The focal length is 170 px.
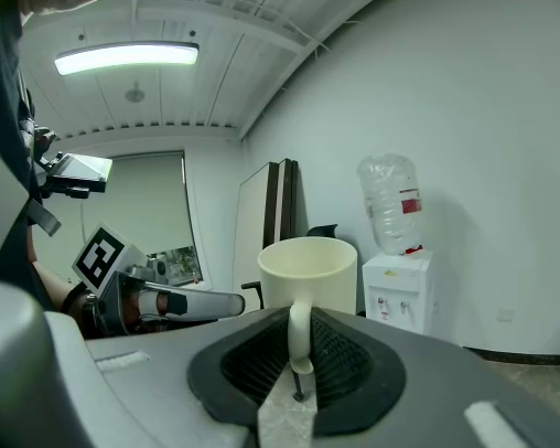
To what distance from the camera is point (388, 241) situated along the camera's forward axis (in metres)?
0.638

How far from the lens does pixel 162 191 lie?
208.5 cm

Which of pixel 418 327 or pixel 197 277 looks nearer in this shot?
pixel 418 327

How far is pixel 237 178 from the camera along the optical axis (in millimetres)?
2479

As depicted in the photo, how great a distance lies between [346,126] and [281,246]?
4.410 ft

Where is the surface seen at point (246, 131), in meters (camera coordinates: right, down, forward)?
(-0.526, -1.361, 2.326)

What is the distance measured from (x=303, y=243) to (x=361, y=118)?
1.293 meters

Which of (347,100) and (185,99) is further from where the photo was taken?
(185,99)

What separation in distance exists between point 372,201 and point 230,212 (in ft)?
6.736

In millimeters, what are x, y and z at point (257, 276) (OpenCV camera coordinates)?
(-217, 485, 1520)

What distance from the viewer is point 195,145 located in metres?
2.208

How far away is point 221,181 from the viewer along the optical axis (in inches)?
93.08

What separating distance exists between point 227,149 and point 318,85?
1634 millimetres

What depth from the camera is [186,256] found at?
7.273 feet

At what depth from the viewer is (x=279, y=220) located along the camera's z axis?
150.7cm

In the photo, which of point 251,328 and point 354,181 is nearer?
point 251,328

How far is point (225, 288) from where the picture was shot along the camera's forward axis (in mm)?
2288

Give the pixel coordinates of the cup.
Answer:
[308,272]
